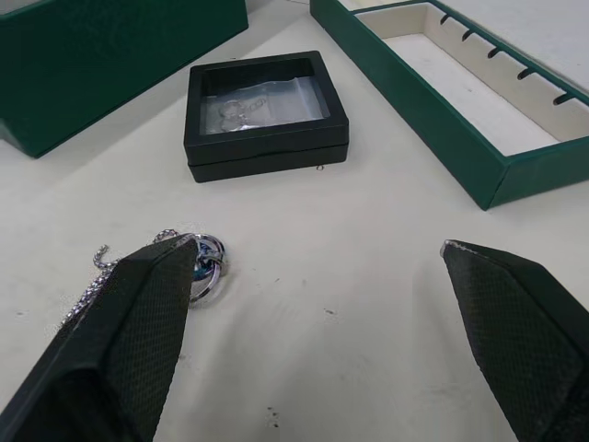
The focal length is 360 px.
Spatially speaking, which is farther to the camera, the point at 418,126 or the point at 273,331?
the point at 418,126

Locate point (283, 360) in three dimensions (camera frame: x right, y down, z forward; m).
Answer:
(-0.003, 0.042, 0.108)

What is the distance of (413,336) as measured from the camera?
109 millimetres

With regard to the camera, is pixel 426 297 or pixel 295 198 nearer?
pixel 426 297

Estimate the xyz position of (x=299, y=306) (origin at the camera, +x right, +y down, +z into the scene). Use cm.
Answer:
(0.2, 2.8, 11.9)

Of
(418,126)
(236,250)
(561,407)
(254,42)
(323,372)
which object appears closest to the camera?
(561,407)

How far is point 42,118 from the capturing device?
0.17m

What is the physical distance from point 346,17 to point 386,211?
0.456 ft

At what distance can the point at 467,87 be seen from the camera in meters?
0.19

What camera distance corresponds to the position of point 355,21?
0.20 meters

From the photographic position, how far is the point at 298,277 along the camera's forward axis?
0.13m

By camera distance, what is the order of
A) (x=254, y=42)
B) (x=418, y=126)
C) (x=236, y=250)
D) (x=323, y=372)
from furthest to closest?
(x=254, y=42) → (x=418, y=126) → (x=236, y=250) → (x=323, y=372)

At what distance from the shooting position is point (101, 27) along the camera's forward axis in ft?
0.58

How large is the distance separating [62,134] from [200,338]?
13.8 centimetres

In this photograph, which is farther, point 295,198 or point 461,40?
point 461,40

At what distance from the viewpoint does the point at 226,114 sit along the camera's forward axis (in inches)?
6.90

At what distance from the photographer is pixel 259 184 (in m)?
0.16

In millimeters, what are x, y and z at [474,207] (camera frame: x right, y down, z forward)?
(71, -5, 140)

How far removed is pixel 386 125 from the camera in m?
0.18

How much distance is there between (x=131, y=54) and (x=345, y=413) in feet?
0.66

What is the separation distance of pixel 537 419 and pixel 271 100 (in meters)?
0.16

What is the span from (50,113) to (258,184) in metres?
0.11

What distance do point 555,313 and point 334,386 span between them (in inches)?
2.41
